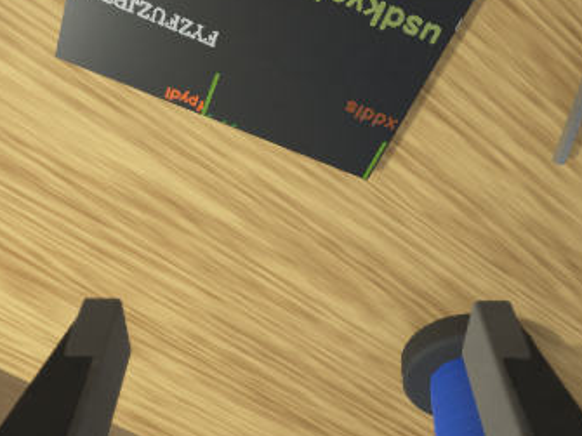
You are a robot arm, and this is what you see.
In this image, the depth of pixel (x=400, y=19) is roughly 0.28 meters.
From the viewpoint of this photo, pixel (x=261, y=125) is 0.32 meters away.
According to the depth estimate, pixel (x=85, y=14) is 0.29 meters from the camera.
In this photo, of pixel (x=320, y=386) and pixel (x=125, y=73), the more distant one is pixel (x=320, y=386).
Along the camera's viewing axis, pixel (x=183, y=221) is 0.38 meters out.
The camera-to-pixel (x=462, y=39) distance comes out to 0.30 meters.
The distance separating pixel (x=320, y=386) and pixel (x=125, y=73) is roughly 0.26 meters.
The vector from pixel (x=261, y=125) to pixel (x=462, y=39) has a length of 0.11 meters.
